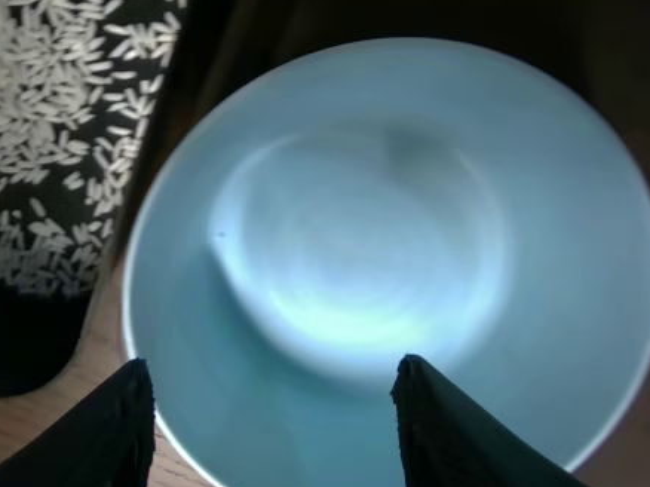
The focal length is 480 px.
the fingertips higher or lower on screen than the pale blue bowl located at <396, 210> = lower
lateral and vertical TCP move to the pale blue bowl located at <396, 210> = 4.0cm to the right, 1.3cm up
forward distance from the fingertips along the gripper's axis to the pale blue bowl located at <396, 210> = 6.5cm
